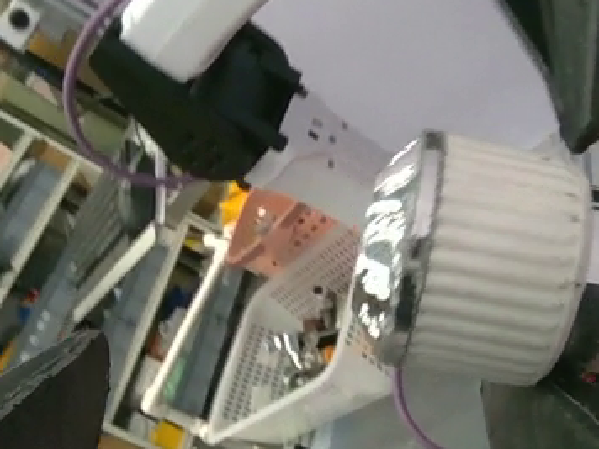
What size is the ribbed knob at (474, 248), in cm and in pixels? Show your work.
Real span ≈ 3.4 cm
Endpoints: (453, 373), (493, 144)
Span in the image = √((493 − 453)² + (373 − 144)²) = 232 px
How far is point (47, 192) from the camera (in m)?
4.11
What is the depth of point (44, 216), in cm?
401.7
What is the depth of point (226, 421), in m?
1.04
